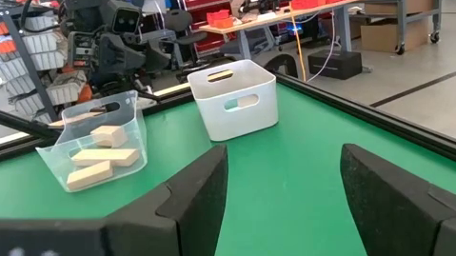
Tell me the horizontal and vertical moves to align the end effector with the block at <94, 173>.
0.239 m to the left and 0.192 m down

